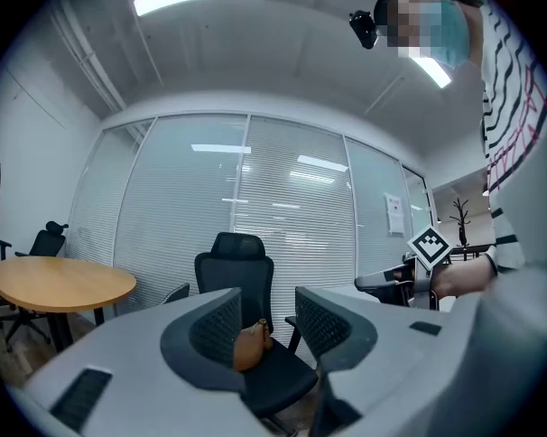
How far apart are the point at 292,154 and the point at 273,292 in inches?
48.87

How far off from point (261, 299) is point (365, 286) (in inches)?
31.42

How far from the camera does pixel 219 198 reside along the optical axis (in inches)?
41.25

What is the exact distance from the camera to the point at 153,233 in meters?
0.89

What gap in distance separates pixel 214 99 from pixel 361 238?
2252 mm

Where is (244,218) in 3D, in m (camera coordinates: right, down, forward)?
(-0.229, 0.003, 1.047)

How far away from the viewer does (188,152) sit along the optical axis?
1.08m

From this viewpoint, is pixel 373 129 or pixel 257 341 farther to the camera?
pixel 373 129

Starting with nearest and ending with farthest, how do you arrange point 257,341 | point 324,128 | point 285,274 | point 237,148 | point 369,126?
1. point 257,341
2. point 285,274
3. point 237,148
4. point 324,128
5. point 369,126

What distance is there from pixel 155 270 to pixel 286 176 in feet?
4.46

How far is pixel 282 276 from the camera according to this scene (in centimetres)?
100.6

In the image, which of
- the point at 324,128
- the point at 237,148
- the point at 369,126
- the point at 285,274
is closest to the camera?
the point at 285,274

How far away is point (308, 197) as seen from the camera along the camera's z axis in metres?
1.19

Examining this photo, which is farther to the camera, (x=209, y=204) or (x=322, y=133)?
(x=322, y=133)

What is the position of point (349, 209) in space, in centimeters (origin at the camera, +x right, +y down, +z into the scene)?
(75.7, -8.8, 125.1)

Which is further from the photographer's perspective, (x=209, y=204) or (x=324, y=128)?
(x=324, y=128)

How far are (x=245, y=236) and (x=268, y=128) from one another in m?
1.12

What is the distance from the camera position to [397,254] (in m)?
1.28

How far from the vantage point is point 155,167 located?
39.24 inches

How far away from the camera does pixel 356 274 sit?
112.7 cm

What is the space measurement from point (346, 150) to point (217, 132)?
56.21 inches

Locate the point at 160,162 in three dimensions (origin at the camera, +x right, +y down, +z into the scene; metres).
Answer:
(-1.064, -0.539, 1.015)

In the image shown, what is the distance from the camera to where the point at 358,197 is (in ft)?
4.28
